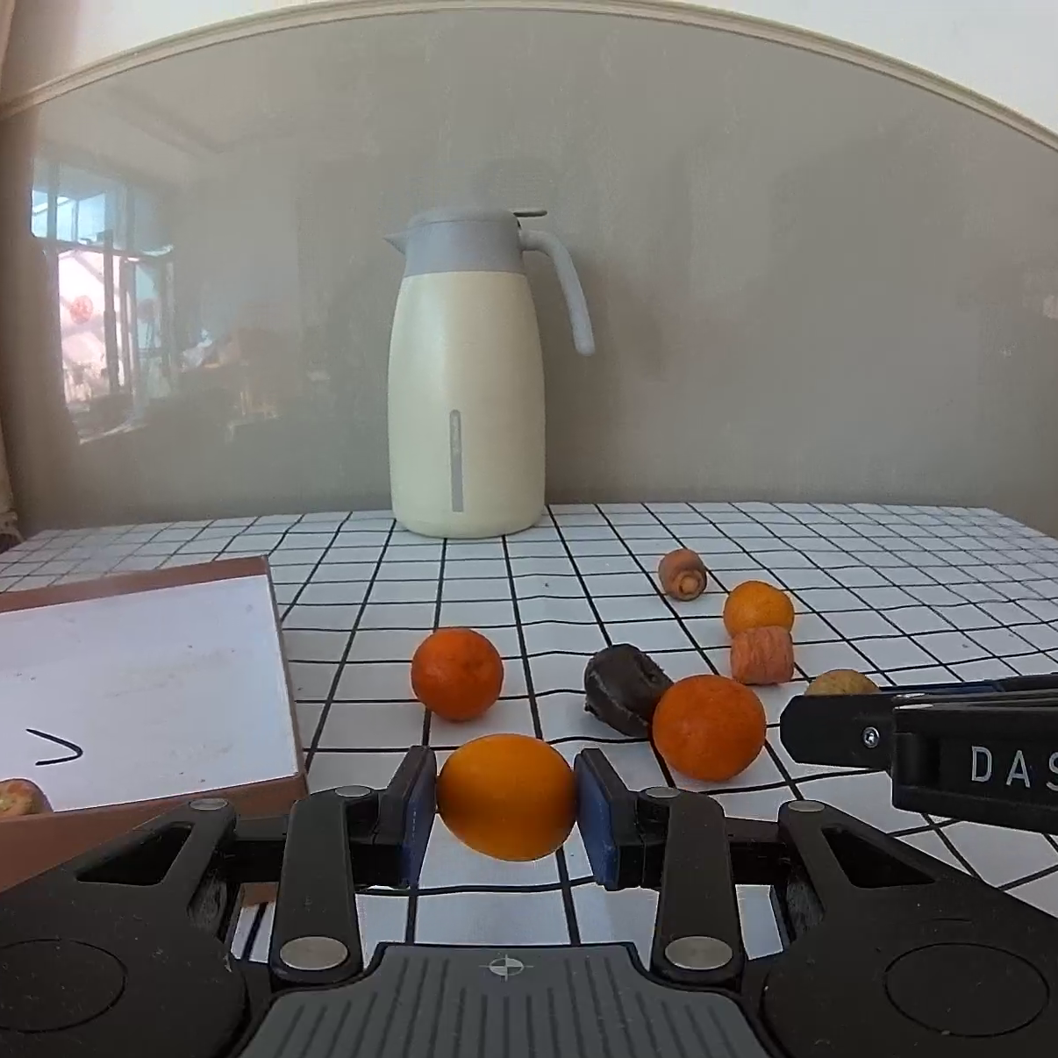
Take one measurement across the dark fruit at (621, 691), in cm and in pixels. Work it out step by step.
Actual size: about 3.5 cm
Edge pixels: (607, 724), (640, 650)
Apparent size = sqrt((640 - 607)^2 + (724 - 650)^2) = 81 px
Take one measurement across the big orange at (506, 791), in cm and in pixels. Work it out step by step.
Actual size: about 2.8 cm
Edge pixels: (506, 734), (506, 860)
Apparent size = 860 - 734 = 126 px
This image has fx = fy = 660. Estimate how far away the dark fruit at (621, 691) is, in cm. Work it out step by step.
Distance = focal length * actual size / apparent size = 660 * 3.5 / 81 = 28.5 cm
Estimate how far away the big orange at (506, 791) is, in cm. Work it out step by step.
Distance = focal length * actual size / apparent size = 660 * 2.8 / 126 = 14.7 cm
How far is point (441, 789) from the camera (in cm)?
14.0
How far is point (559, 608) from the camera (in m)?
0.400
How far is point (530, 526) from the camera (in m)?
0.556
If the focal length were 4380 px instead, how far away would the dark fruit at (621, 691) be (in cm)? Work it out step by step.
Distance = focal length * actual size / apparent size = 4380 * 3.5 / 81 = 189.3 cm
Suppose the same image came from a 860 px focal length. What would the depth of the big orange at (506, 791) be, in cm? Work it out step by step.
Distance = focal length * actual size / apparent size = 860 * 2.8 / 126 = 19.1 cm
